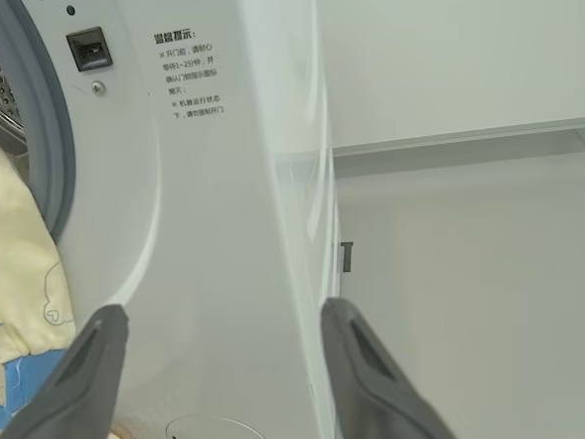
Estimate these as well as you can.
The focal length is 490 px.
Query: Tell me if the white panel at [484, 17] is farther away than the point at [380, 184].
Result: no
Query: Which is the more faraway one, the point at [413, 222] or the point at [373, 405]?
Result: the point at [413, 222]
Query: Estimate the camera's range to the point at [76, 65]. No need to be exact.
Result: around 29 cm
